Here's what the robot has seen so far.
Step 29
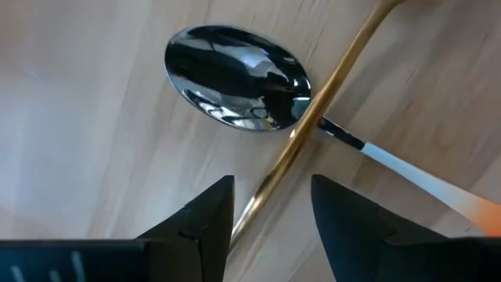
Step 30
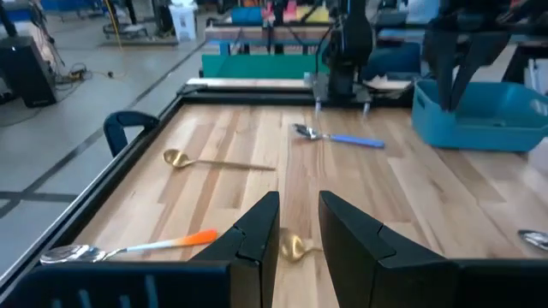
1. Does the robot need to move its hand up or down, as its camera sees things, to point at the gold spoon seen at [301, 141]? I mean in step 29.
up
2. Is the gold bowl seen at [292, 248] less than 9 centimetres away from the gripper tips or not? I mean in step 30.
no
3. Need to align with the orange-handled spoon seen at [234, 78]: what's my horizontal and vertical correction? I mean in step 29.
left by 1.6 centimetres and up by 4.6 centimetres
